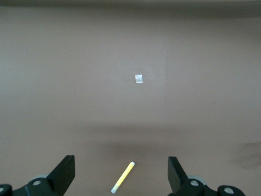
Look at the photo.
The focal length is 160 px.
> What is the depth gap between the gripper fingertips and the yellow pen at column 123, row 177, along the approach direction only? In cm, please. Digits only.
36.9
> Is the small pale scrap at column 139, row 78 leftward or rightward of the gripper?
right
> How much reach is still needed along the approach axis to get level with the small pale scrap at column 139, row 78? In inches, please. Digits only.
15.6
